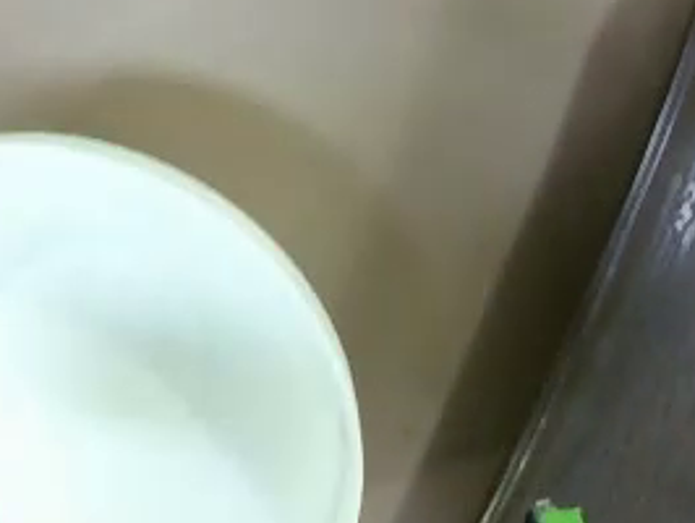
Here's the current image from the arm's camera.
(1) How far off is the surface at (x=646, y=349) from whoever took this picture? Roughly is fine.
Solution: 20cm
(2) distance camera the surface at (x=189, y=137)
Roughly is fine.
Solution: 18cm
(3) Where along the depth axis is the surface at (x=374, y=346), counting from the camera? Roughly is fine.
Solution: 20cm
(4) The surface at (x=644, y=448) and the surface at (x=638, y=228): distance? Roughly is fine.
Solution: 5cm
